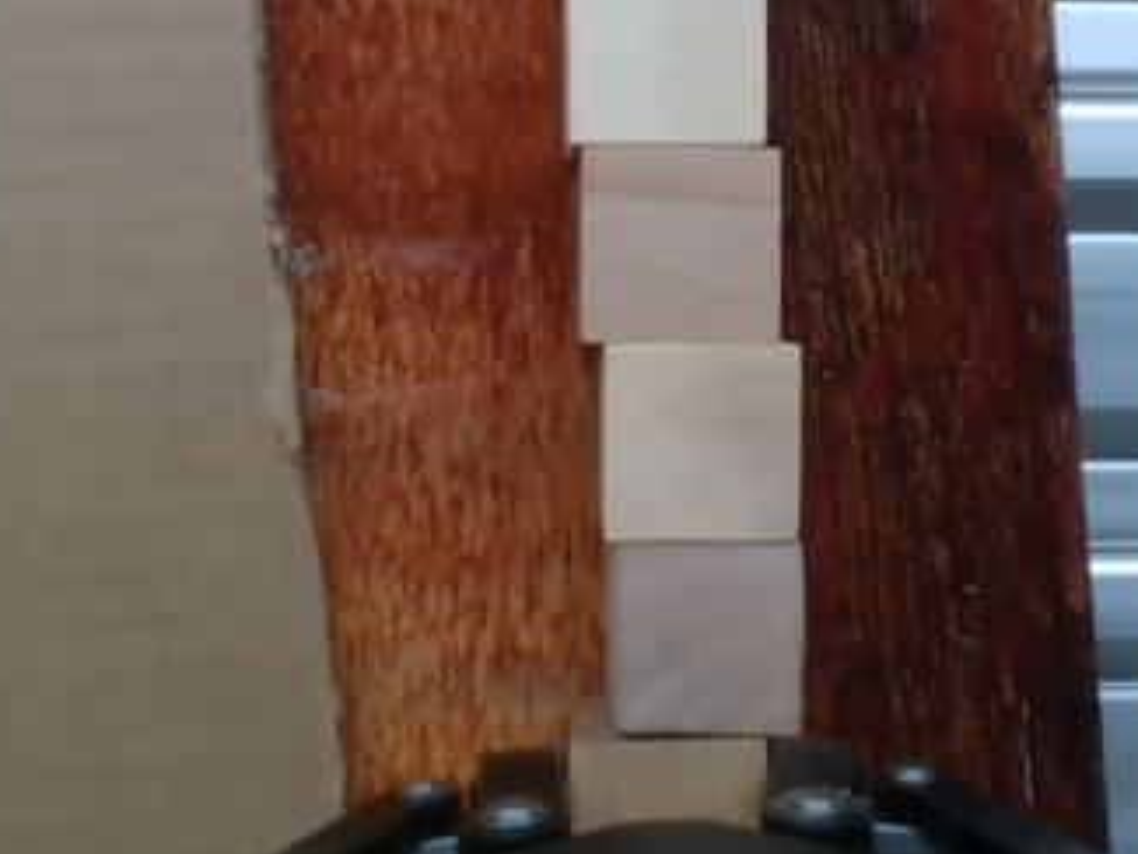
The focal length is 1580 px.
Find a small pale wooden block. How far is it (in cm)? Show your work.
Position in the image: (702, 400)
Edges: (604, 442), (800, 442)
Size in the image = 800 - 604 = 196 px
Actual size: about 2.9 cm
Distance from the camera = focal length * actual size / size in the image = 1580 * 2.9 / 196 = 23.4 cm
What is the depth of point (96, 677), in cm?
25.1
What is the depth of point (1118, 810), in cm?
27.7
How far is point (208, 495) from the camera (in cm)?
25.2
